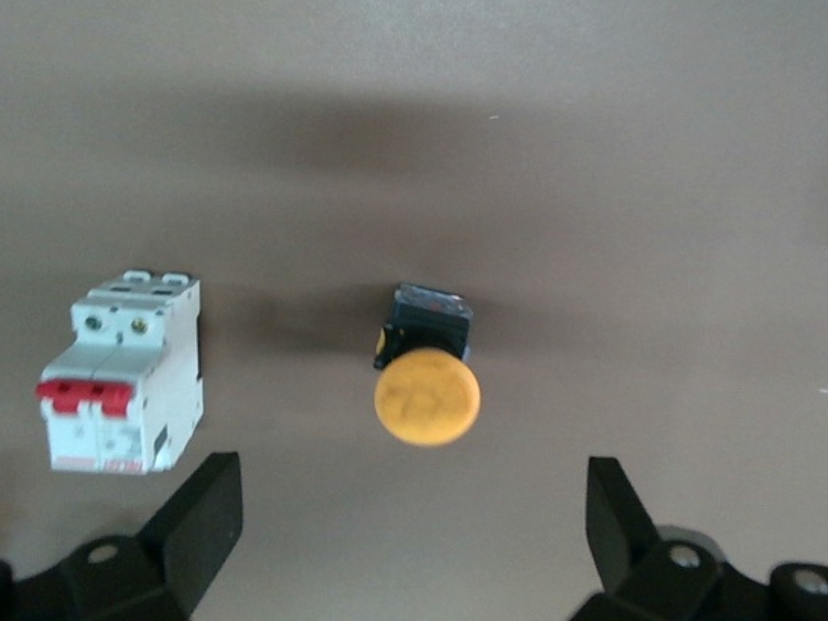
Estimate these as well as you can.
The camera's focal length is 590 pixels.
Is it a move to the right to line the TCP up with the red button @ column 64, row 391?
No
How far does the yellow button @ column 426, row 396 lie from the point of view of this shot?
8.5 in
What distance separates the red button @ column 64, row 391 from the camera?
8.3 in
